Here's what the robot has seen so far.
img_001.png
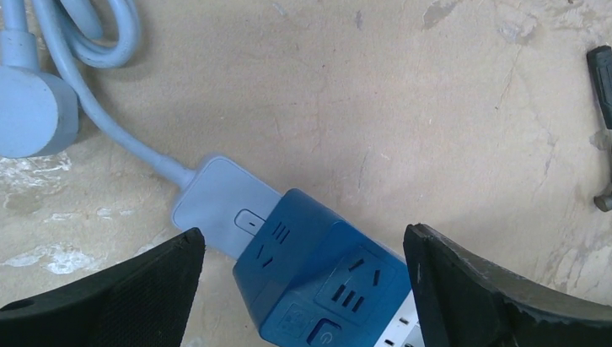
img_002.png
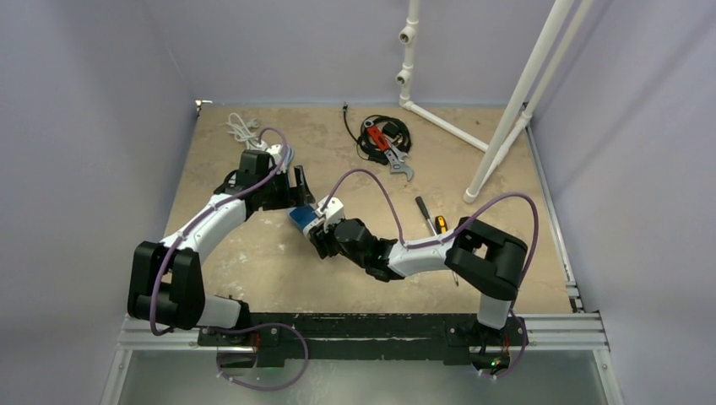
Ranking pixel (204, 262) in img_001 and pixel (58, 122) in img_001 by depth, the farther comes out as pixel (204, 262) in img_001.
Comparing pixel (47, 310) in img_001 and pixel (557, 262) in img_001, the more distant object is pixel (557, 262) in img_001.
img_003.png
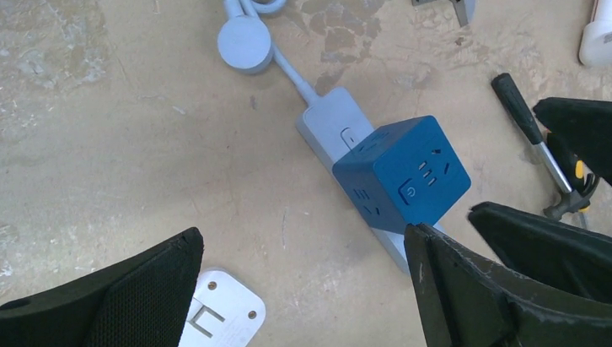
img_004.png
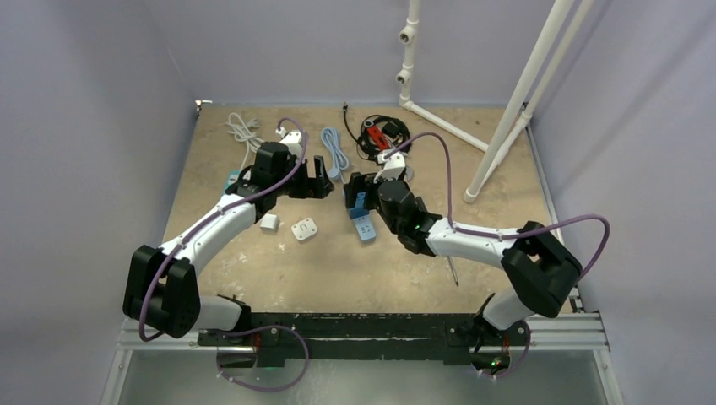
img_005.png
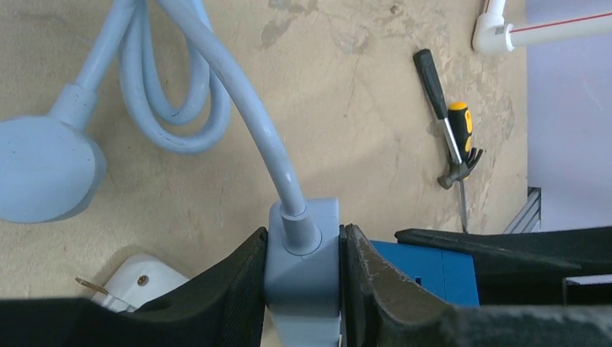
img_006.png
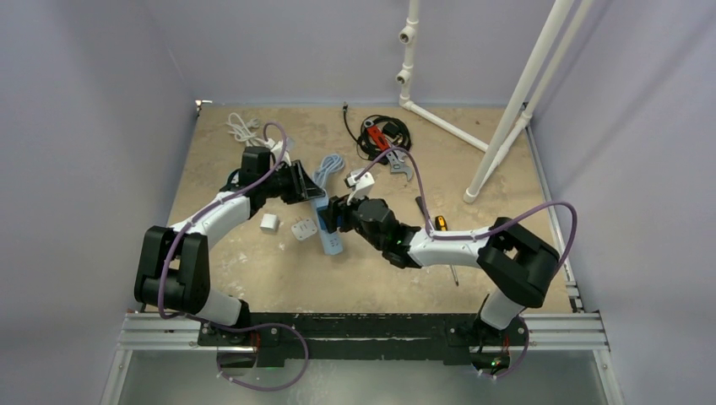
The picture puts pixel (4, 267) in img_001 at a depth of 18.6 centimeters.
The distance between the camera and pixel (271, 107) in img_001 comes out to 22.0 centimeters.
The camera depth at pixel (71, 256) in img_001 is 19.5 centimeters.
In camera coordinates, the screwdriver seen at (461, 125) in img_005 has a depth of 41.5 centimeters.
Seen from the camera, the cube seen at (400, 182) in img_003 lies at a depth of 21.9 centimeters.
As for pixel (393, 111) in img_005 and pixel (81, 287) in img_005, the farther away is pixel (393, 111) in img_005.
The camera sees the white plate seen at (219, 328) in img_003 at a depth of 25.1 centimeters.
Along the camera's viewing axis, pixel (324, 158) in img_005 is 30.4 centimeters out.
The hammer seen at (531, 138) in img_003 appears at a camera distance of 36.0 centimeters.
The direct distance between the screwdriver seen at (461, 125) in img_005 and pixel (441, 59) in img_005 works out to 8.2 centimeters.
